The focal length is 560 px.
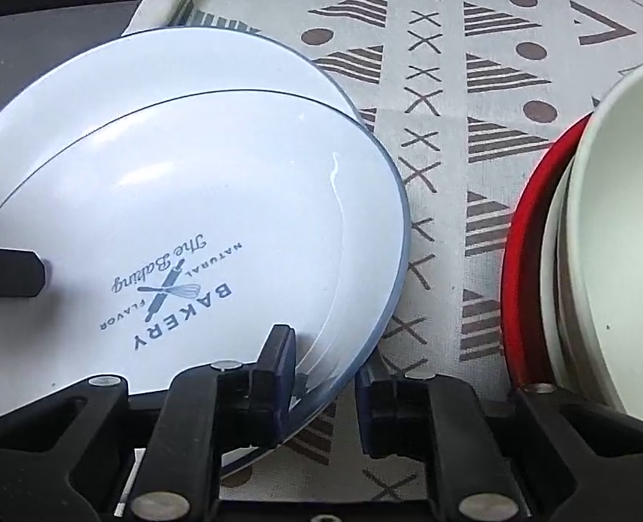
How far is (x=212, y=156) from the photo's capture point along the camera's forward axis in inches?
7.86

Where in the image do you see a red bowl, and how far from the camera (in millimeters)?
[527,243], 143 millimeters

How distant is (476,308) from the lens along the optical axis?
220 millimetres

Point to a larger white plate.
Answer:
(160, 64)

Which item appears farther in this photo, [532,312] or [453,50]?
[453,50]

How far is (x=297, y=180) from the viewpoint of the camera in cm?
18.5

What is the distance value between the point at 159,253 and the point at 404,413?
12.5 centimetres

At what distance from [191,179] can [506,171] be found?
140 mm

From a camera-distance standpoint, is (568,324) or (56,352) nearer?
(568,324)

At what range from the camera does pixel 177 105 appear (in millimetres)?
202

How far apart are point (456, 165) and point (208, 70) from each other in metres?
0.119

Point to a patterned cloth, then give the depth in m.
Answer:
[459,19], 0.290 m

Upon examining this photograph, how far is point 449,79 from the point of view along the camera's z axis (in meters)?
0.270

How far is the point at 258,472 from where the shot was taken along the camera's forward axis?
19.8 cm

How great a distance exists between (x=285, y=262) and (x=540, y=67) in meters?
0.190

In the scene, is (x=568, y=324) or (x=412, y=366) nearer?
(x=568, y=324)

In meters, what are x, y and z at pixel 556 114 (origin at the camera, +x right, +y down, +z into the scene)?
(0.118, -0.072, 0.255)

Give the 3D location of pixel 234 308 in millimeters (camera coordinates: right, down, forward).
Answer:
(-28, 15, 178)

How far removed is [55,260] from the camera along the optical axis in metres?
0.197

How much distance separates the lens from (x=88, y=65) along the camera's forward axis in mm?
198
